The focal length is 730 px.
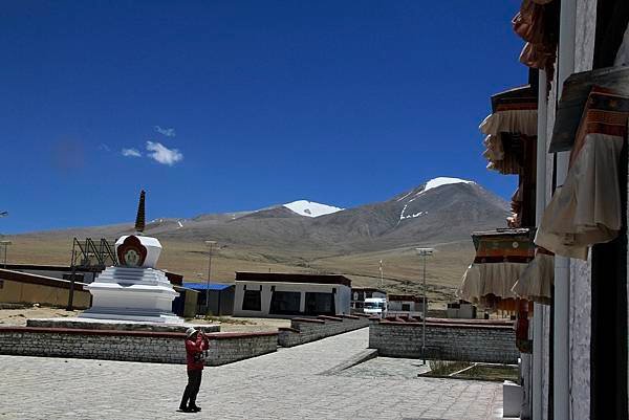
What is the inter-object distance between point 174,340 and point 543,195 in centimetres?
1542

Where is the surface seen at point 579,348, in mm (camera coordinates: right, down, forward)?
(1773, 927, 4914)

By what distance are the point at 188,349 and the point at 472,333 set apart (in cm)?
1702

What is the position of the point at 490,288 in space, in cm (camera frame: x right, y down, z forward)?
(228, 102, 955)

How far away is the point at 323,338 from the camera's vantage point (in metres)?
33.8

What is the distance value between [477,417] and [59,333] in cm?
1343

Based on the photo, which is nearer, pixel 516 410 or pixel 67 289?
pixel 516 410

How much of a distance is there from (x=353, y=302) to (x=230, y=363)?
137 ft

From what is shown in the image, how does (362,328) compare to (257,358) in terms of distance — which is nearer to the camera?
(257,358)

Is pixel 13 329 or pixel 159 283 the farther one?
pixel 159 283

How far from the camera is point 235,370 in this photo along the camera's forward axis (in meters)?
21.3

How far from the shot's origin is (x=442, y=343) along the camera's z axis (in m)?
28.2

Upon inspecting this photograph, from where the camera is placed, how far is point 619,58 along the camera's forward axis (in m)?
3.80

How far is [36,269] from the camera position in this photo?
2151 inches

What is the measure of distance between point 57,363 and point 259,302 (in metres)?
28.2

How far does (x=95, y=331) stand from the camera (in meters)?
22.1

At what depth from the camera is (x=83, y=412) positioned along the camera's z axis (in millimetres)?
12523

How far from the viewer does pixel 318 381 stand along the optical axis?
19.9m

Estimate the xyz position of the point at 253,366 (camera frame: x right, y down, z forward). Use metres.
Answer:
(-1.89, 4.80, 22.56)

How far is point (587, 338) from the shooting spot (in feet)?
14.7

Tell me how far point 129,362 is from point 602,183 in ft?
65.9

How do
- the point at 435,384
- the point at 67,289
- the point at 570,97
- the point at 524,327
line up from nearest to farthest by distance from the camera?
1. the point at 570,97
2. the point at 524,327
3. the point at 435,384
4. the point at 67,289

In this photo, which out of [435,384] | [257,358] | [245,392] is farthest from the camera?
[257,358]
